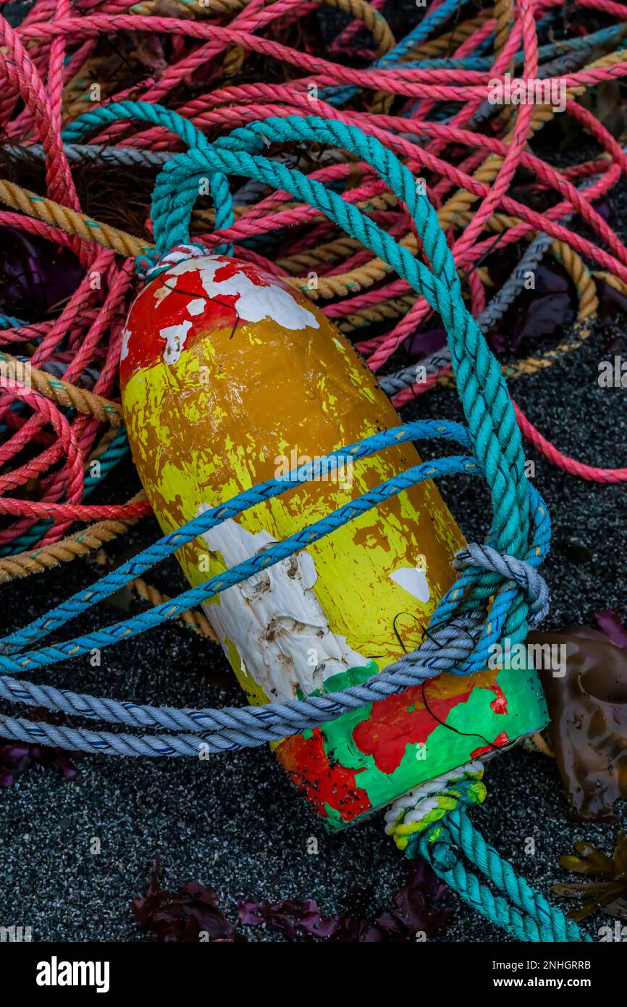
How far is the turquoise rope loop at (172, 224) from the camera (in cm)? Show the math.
Edge pixels: (72, 122), (528, 518)
True size ≈ 26.7 cm
Apparent size = √((528 - 72)² + (518 - 122)²) = 604 px
Focal length ≈ 2050 px
Depth = focal length × true size / apparent size = 2050 × 26.7 / 604 = 90.6 cm
